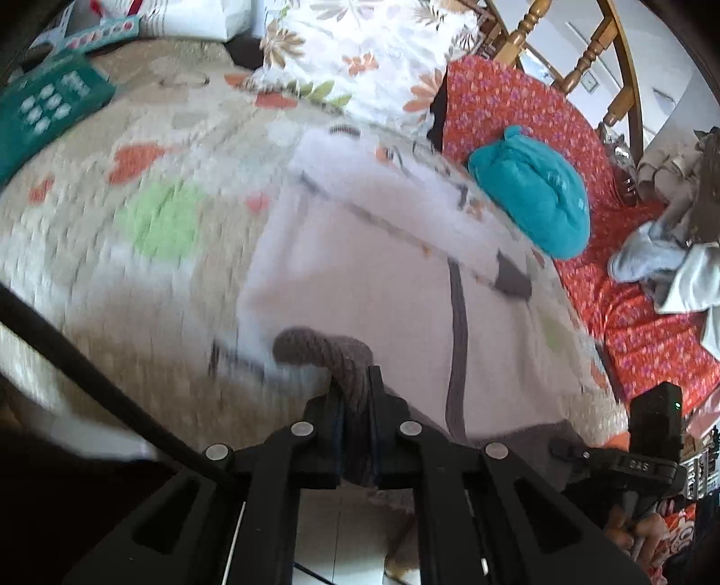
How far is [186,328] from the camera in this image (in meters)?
0.155

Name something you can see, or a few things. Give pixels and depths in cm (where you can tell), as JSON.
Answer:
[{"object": "teal folded cloth", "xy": [530, 198], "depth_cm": 50.7}, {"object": "grey cuff", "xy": [512, 275], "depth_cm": 41.4}, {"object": "floral pillow", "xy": [360, 54]}, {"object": "orange floral blanket", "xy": [517, 104], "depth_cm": 48.7}, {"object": "grey hem", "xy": [324, 351]}, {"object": "patterned bedspread", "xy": [113, 216]}]

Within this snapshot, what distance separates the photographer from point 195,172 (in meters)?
0.230

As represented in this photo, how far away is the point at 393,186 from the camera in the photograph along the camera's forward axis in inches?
14.38

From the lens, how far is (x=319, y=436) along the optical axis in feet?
0.259

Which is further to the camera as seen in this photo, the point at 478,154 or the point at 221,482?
the point at 478,154

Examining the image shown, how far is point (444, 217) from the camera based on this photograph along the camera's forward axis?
0.386m

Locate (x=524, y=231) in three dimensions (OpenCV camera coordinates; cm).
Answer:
(40.7, -17.0, 56.3)

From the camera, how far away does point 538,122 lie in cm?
50.9

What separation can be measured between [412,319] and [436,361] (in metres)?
0.044

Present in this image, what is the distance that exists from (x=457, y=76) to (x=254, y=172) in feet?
1.866

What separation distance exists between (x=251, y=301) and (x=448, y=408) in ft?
0.596

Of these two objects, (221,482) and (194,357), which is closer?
(221,482)

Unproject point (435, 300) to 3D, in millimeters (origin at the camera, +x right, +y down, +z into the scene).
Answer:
(82, -1, 277)

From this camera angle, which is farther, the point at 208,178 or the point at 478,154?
the point at 478,154

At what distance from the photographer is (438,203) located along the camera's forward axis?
0.402 m

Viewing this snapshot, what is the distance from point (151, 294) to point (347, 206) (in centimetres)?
22.6

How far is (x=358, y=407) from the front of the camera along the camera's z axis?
0.347ft
